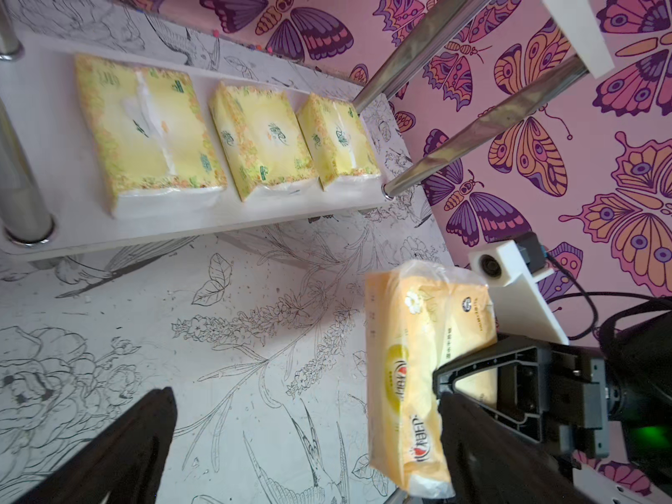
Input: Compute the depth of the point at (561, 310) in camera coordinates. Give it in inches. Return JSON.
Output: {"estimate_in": 24.1}
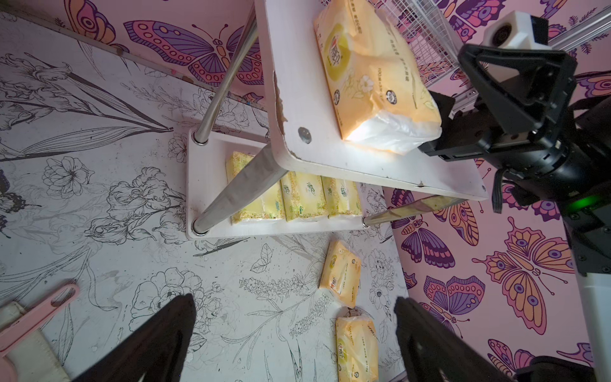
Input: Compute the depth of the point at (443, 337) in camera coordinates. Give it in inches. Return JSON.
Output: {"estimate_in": 2.8}
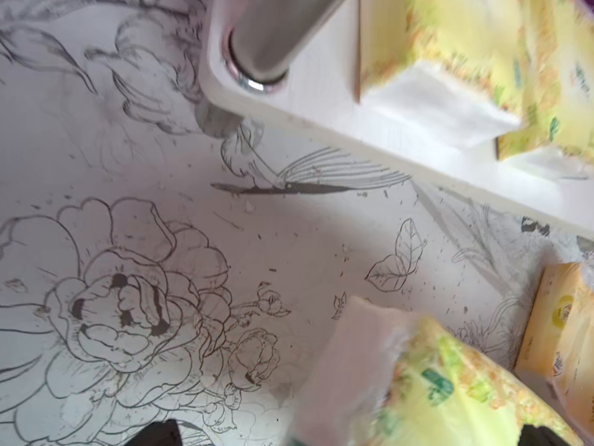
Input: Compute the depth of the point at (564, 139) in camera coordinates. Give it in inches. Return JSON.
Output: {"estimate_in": 8.3}
